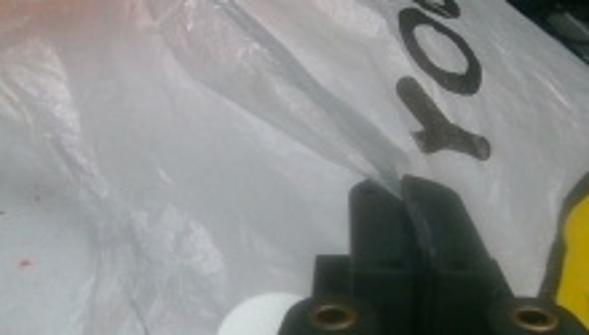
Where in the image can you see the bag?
[188,89]

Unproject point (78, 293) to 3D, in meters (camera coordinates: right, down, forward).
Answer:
(-0.083, 0.050, 0.233)

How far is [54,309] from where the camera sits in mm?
227

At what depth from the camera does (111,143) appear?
27.2cm

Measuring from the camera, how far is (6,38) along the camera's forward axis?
1.015 ft

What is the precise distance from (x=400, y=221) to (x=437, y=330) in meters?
0.024

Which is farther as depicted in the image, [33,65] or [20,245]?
[33,65]

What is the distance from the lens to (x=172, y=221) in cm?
24.8

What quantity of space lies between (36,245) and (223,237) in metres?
0.076

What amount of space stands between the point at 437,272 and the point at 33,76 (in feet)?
0.885

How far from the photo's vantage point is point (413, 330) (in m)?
0.081

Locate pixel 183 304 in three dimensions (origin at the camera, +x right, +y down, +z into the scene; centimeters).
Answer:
(-4.3, 5.5, 23.3)

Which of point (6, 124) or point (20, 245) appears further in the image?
point (6, 124)

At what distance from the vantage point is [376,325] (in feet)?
0.229

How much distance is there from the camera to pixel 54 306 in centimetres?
22.7

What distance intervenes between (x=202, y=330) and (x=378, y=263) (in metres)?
0.159

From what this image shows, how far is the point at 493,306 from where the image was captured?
0.233 ft
